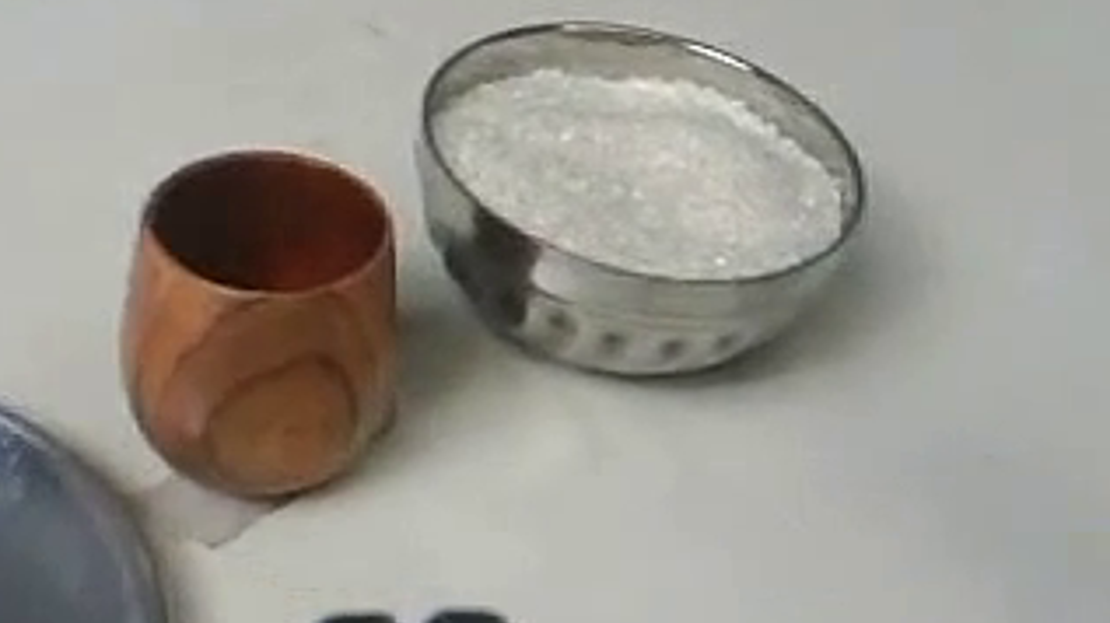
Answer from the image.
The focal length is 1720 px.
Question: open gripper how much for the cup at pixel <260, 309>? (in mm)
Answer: 71 millimetres

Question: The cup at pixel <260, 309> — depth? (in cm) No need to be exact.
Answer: 43 centimetres

